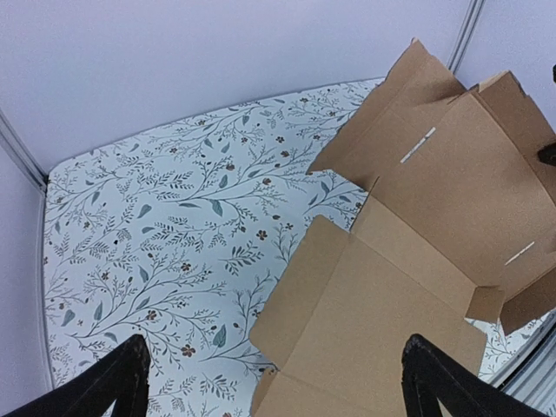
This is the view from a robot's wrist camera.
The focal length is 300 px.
Measure the surface at (142, 77) to the surface at (227, 117), straight line. Answer: 0.200 m.
In this picture, how far from the camera is the surface at (227, 117)? Answer: 0.614 m.
The surface at (446, 71) — depth? Answer: 0.250 m.
How far is it from the surface at (446, 71) over to the surface at (380, 205)? Answer: 0.199 m.
